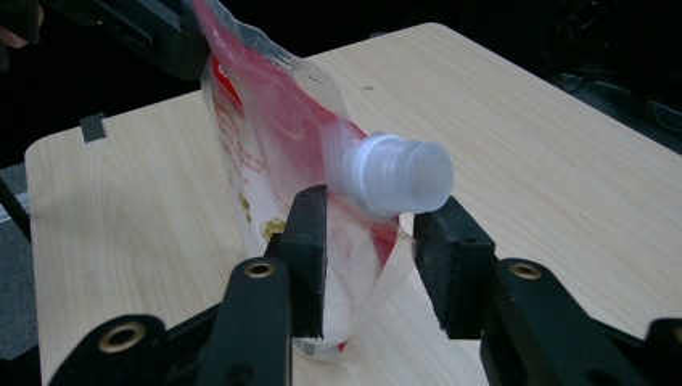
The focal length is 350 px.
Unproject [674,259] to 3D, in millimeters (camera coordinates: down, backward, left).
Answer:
(57, -293, -282)

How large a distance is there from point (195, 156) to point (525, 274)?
354 mm

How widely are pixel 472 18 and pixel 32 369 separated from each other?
155.7 centimetres

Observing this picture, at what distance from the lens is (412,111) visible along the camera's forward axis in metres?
0.418

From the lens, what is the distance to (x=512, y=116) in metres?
0.416

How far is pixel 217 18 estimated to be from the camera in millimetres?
127

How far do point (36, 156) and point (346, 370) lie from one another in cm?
37.8

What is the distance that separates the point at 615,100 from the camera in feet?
4.803

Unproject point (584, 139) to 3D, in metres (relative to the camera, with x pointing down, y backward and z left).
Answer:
(-0.060, -0.391, -0.275)

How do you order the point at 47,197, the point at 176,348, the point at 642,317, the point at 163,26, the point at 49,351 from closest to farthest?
the point at 176,348
the point at 163,26
the point at 49,351
the point at 642,317
the point at 47,197

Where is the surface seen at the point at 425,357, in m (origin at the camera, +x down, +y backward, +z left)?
(0.114, -0.240, -0.059)

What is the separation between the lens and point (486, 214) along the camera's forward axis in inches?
12.60

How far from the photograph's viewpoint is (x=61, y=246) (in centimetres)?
29.2

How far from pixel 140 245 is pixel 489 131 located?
37.3cm

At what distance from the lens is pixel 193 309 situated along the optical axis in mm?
259

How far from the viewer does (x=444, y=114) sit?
41.5 centimetres

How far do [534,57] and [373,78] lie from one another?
122.5 centimetres

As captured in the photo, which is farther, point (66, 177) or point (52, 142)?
point (52, 142)

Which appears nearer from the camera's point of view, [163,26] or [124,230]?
[163,26]

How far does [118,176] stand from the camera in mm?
344

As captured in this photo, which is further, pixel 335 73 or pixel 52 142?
pixel 335 73

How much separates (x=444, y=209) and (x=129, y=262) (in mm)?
284

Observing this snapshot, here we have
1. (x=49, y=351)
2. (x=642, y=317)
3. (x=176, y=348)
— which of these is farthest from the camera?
(x=642, y=317)
